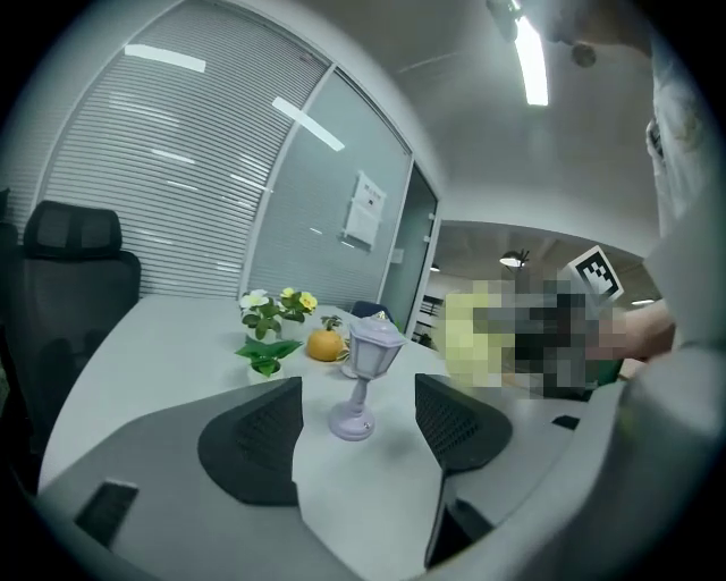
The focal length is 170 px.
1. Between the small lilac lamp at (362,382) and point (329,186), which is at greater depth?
point (329,186)
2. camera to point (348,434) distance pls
20.4 cm
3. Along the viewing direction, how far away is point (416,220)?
229.5 cm
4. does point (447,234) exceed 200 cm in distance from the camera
yes
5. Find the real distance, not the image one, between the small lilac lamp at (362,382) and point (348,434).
8.0 cm
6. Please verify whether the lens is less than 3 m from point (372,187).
yes
